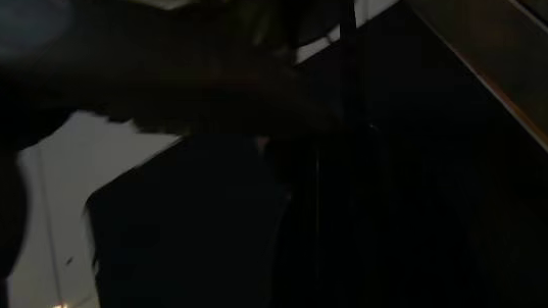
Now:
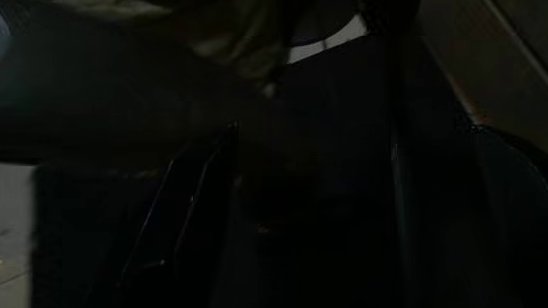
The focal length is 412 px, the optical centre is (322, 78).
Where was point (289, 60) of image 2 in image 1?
[297, 60]
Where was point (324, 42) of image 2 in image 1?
[327, 37]
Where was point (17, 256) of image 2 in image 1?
[85, 281]
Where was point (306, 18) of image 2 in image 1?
[307, 20]
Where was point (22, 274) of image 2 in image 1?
[93, 296]
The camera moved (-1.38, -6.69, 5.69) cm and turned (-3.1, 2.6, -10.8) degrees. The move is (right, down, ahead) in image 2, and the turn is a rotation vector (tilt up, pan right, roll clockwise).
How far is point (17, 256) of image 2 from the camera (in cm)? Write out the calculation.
In image 1: (85, 281)
Lens distortion: small
Corrected for the turn = (85, 281) rotated by (3.1, -2.6, 10.8) degrees = (33, 210)
Parallax in y = 210 - 256 = -46 px
Pixels from centre = 210 - 78 = 132 px
Depth = (focal length · move down - pixels from centre · move ahead) / parallax = (412 · (-6.69) - 132 · 5.69) / (-46) = (-2756.28 - 751.08) / (-46) = -3507.36 / (-46) = 76.2 cm
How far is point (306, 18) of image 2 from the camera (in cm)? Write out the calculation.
In image 1: (307, 20)
Lens distortion: small
Corrected for the turn = (307, 20) rotated by (3.1, -2.6, 10.8) degrees = (302, -7)
Parallax in y = -7 - 18 = -25 px
Pixels from centre = -7 - 78 = -85 px
Depth = (focal length · move down - pixels from centre · move ahead) / parallax = (412 · (-6.69) - (-85) · 5.69) / (-25) = (-2756.28 - (-483.65)) / (-25) = -2272.63 / (-25) = 90.9 cm
